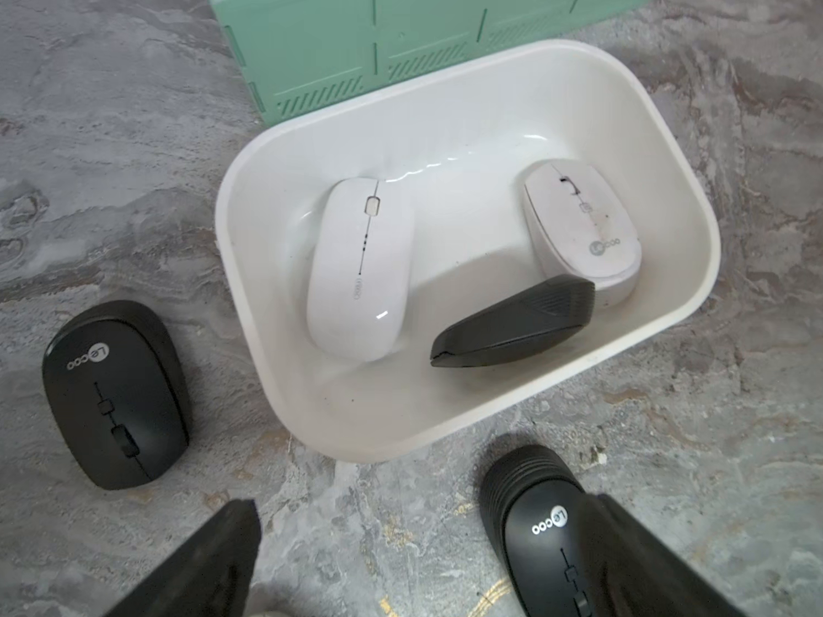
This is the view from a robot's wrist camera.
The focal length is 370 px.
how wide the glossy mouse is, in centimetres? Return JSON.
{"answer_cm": 5.6}

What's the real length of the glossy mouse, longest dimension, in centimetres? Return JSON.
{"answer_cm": 10.6}

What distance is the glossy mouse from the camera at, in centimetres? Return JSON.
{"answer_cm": 20.9}

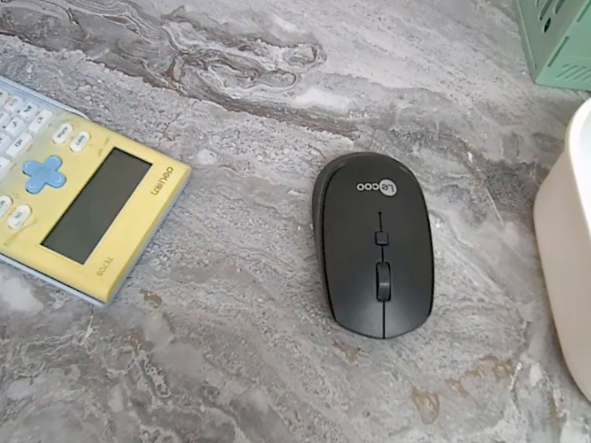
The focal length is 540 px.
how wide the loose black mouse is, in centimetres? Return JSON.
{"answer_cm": 5.7}

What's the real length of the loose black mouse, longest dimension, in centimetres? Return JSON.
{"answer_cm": 8.9}

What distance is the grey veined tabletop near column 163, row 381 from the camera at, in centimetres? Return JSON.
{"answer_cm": 23.9}

